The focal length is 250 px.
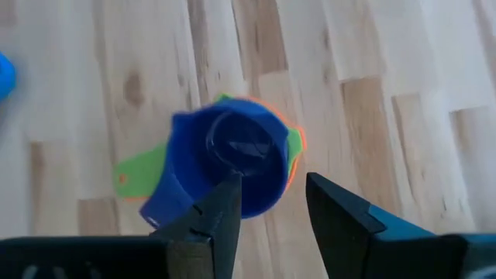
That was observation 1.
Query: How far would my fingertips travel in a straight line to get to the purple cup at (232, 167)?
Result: 3.4in, roughly.
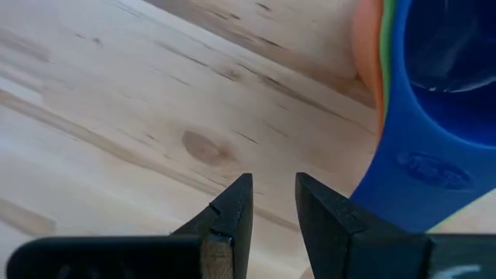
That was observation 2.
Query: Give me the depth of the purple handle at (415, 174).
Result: Maybe 3.1in.
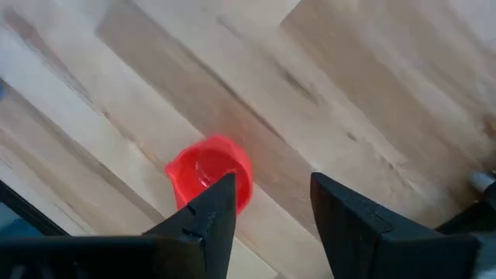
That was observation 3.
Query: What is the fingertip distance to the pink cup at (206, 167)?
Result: Estimated at 3.9in.
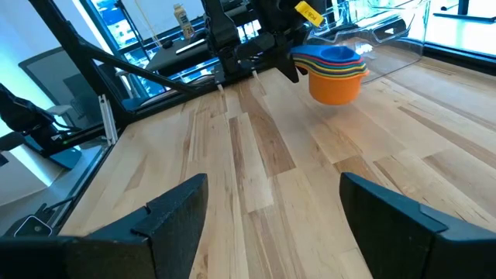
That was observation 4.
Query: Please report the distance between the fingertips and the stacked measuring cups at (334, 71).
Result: Distance is 11.7in.
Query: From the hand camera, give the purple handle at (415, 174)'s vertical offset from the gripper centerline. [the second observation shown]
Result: Approximately 0.7in up.
